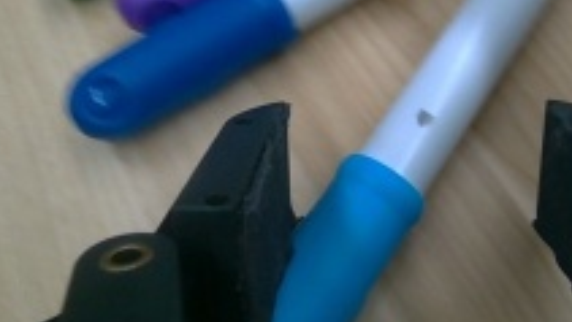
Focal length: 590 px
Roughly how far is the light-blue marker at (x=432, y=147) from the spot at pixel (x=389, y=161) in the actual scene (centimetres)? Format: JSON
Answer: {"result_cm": 0.9}
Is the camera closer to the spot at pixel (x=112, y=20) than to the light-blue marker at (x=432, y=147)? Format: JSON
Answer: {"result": false}
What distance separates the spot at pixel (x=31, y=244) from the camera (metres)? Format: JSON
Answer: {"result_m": 0.125}
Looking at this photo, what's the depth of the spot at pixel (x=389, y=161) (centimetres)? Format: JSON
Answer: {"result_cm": 10.4}
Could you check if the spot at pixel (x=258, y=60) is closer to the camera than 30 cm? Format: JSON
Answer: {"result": true}
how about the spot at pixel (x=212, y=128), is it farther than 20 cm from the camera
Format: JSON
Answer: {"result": false}
